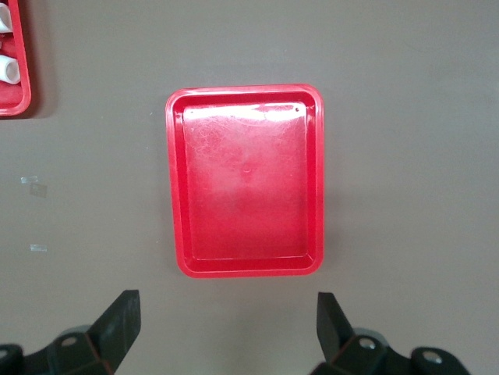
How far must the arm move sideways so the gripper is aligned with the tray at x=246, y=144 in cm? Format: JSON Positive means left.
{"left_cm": -0.6}
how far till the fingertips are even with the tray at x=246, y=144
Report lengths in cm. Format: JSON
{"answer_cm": 38.8}
